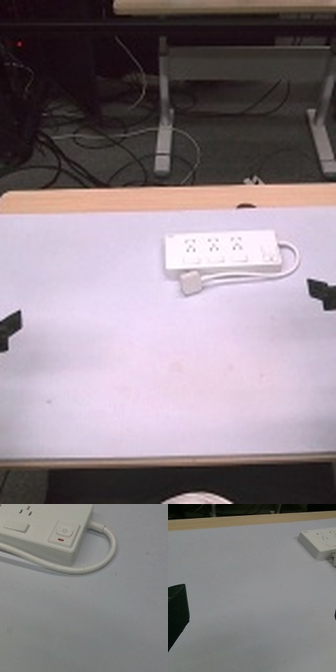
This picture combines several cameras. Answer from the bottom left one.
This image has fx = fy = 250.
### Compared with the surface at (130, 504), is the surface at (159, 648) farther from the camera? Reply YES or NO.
NO.

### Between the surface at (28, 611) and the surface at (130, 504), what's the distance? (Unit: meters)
0.21 m.

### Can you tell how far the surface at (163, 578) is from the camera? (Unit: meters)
0.31 m.

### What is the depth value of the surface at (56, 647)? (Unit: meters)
0.25 m.

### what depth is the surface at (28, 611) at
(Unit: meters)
0.27 m.

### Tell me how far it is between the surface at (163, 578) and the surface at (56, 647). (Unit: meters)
0.15 m.

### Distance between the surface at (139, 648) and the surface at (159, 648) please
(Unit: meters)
0.02 m.

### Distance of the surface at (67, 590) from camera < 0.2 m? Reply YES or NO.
NO.

